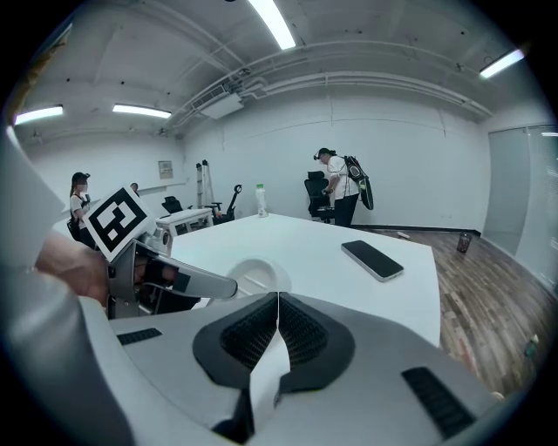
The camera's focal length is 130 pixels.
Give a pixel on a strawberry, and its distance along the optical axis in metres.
Not in view

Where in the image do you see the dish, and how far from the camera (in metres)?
(254, 273), 0.2 meters

